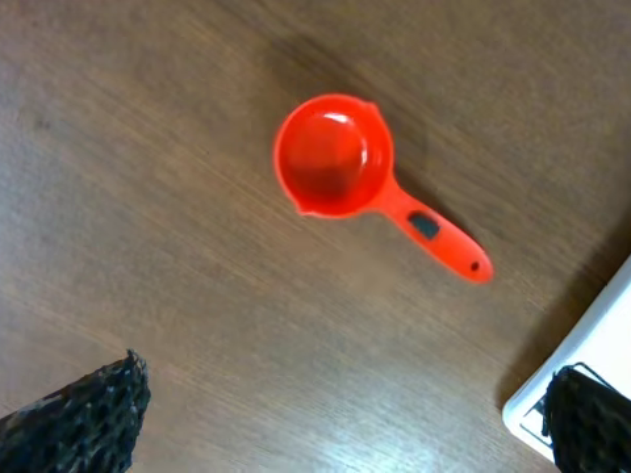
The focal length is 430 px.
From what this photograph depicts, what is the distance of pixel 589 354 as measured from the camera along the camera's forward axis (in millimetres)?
243

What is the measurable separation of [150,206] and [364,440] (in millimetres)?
185

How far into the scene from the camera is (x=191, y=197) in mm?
228

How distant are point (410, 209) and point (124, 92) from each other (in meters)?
0.154

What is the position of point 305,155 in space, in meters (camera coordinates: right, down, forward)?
(-0.005, -0.042, 0.224)

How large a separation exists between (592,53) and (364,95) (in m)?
0.142

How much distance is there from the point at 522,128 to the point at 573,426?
0.656 feet

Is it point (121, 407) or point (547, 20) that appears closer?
point (121, 407)

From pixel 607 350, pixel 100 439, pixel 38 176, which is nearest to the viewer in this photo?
pixel 100 439

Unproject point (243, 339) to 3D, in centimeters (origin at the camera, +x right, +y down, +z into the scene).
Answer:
(-3.9, 5.8, 24.3)

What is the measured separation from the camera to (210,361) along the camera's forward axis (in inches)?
9.58

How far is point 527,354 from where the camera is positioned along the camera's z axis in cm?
26.4

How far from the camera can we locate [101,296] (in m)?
0.232

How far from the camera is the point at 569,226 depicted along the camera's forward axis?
25.3cm

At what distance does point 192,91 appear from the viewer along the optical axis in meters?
0.221

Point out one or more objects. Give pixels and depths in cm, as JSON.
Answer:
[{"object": "orange scoop", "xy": [333, 155], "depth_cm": 22.7}]

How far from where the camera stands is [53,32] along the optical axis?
0.692 ft

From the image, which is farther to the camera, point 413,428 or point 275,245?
point 413,428
